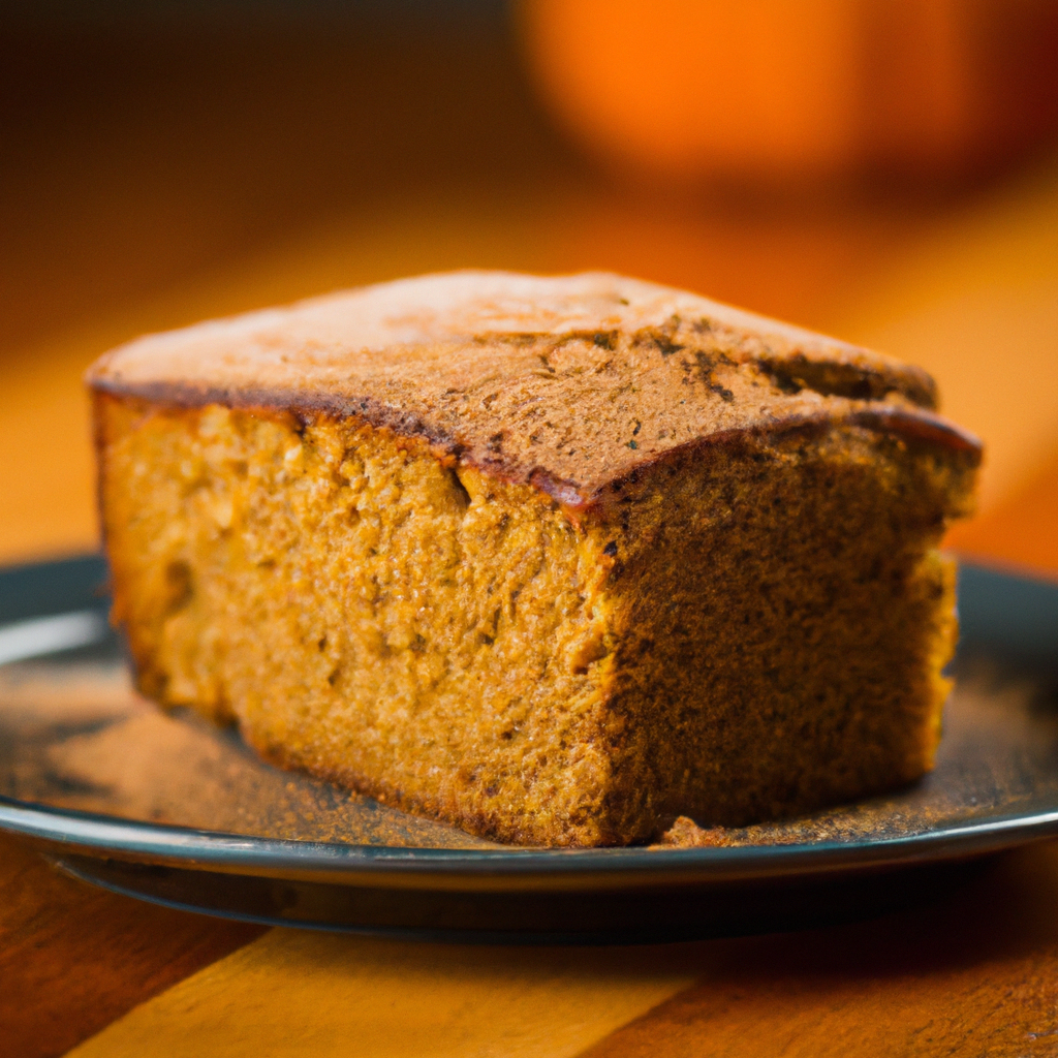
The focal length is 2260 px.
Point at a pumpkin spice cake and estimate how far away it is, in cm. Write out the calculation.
Position in the image: (539, 552)
Opposite edges: (101, 494), (953, 602)
Size in the image = √((953 − 101)² + (602 − 494)²) = 859 px
Actual size ≈ 10.5 cm
Depth = focal length × actual size / size in the image = 2260 × 10.5 / 859 = 27.6 cm
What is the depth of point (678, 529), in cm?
26.1
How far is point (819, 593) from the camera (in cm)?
27.8
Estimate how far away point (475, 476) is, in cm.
26.4
